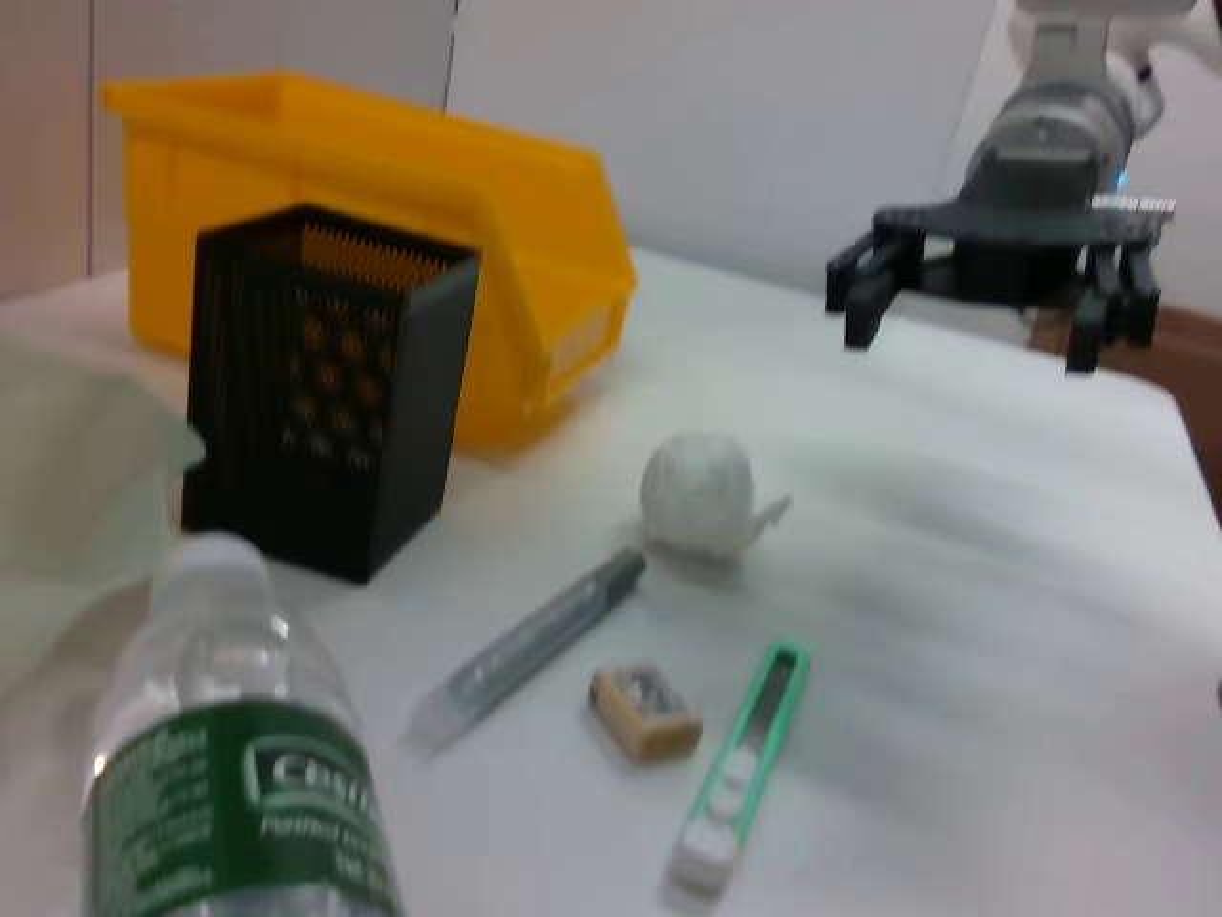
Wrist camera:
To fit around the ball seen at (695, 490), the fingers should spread 2.1 in.
